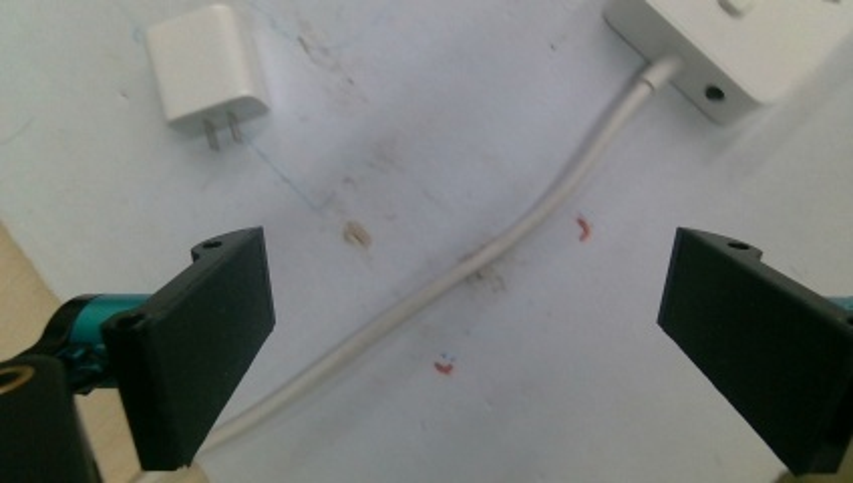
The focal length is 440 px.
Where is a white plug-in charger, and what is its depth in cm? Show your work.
Pixel: (202, 55)
Edges: (161, 92), (258, 66)
Apparent span = sqrt((258 - 161)**2 + (92 - 66)**2) = 100 px
True span ~ 4.7 cm
Depth = focal length * true span / apparent span = 440 * 4.7 / 100 = 20.7 cm
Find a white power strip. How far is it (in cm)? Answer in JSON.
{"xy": [751, 45], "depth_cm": 18.5}
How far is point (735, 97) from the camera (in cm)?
19.1
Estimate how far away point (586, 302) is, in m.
0.213
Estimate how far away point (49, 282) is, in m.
0.236
